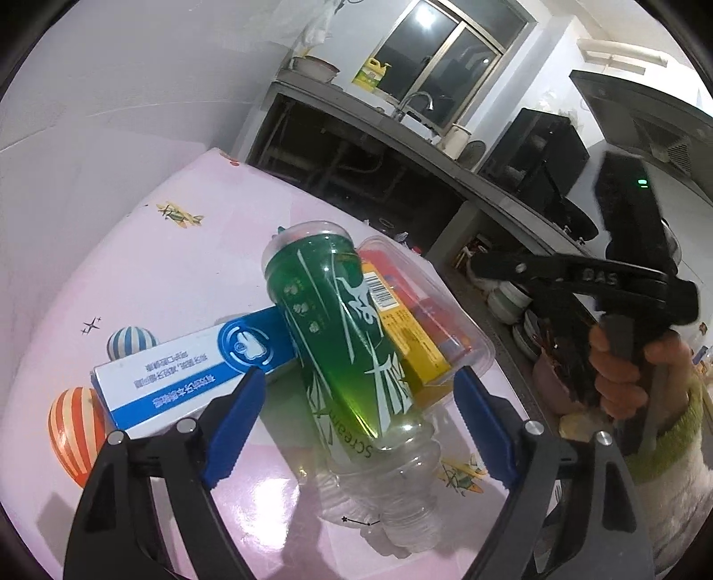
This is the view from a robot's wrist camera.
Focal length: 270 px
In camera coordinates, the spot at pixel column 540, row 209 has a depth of 90.1 cm.
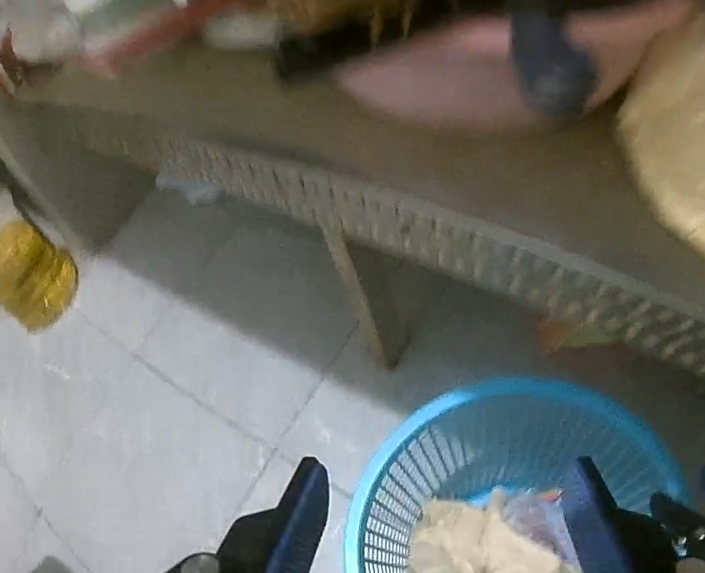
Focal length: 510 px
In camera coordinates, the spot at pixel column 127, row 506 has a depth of 59.4 cm.
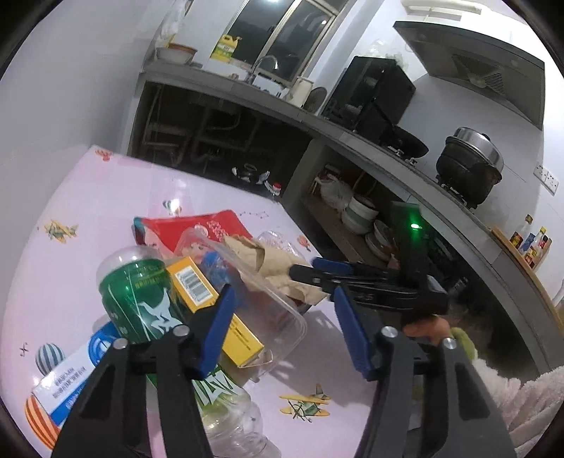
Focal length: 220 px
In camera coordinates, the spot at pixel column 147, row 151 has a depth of 120.2 cm.
